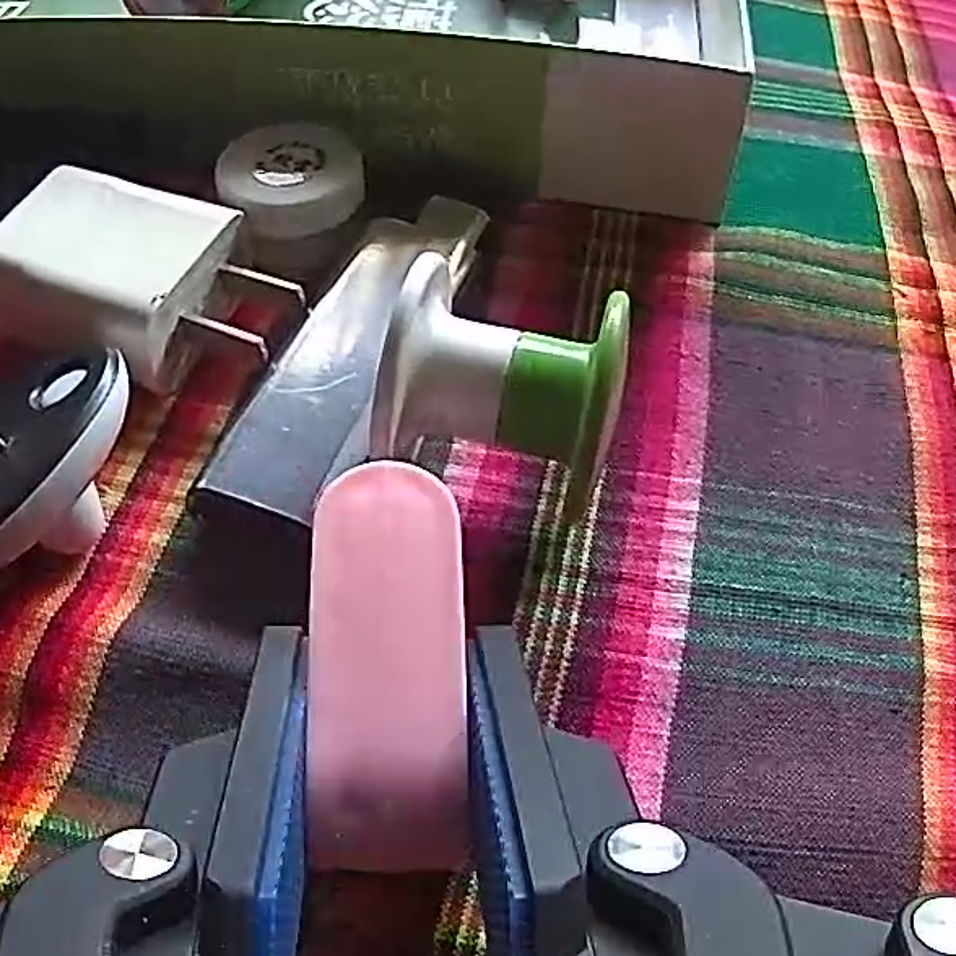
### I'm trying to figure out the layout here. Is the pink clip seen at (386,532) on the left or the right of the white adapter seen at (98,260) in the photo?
right

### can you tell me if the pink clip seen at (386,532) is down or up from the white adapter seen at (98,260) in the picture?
down

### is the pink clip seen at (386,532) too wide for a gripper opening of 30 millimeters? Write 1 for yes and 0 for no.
0

